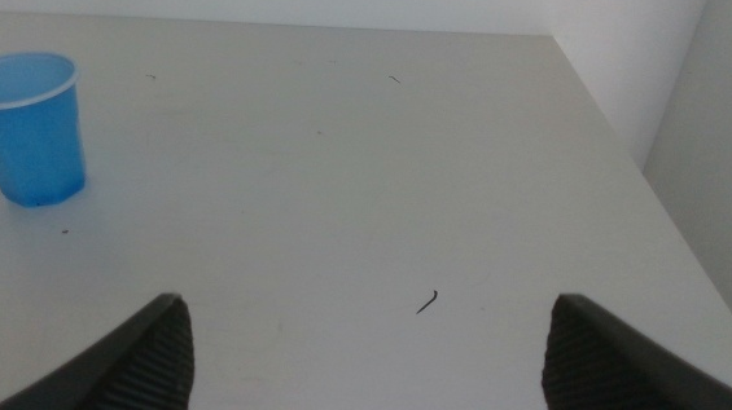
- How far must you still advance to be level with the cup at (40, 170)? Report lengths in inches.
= 9.1
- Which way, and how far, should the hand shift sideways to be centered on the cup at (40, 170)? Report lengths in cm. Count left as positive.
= +18.9
